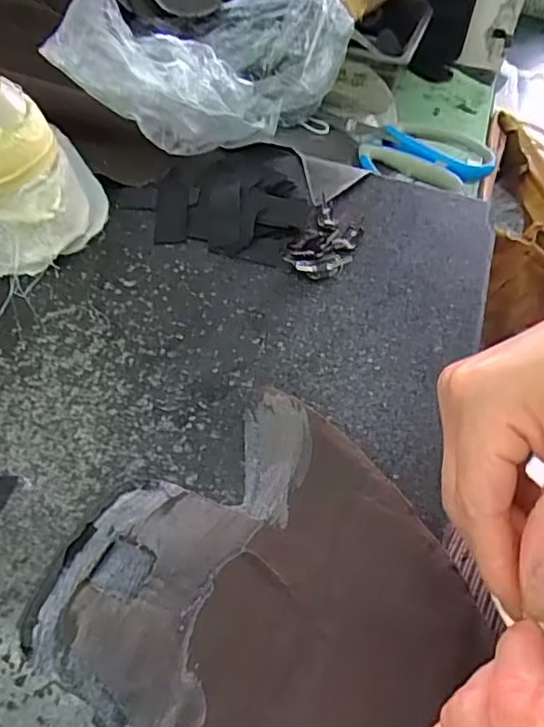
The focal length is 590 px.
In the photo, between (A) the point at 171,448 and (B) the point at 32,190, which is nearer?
(A) the point at 171,448

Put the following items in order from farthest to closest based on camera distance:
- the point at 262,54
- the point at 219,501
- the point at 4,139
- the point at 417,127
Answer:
1. the point at 417,127
2. the point at 262,54
3. the point at 4,139
4. the point at 219,501

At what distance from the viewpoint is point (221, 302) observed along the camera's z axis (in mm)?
344

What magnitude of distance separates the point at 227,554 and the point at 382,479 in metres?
0.079

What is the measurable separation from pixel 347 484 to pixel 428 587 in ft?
0.183

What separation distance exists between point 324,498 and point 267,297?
131 millimetres

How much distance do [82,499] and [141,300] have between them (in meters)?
0.124

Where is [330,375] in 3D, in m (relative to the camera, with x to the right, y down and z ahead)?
(0.032, 0.007, 0.317)

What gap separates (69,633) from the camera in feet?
0.749

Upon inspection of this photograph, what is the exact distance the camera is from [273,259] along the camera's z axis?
14.37 inches

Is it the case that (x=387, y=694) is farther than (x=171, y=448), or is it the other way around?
(x=171, y=448)

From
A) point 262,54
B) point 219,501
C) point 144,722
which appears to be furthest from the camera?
point 262,54

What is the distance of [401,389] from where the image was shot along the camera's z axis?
31.3cm

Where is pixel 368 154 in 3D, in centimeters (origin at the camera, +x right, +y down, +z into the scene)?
(7.6, -16.4, 46.5)

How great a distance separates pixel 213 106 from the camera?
1.193 feet

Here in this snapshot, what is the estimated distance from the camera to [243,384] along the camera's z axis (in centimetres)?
31.1

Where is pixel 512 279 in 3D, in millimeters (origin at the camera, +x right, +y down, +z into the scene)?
(204, -71, 500)

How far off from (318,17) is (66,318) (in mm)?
292

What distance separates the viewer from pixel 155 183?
406 millimetres

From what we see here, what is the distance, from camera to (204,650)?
22.8 cm

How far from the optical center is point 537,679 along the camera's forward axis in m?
0.152

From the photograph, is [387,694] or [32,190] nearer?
[387,694]

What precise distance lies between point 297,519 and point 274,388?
7.4cm
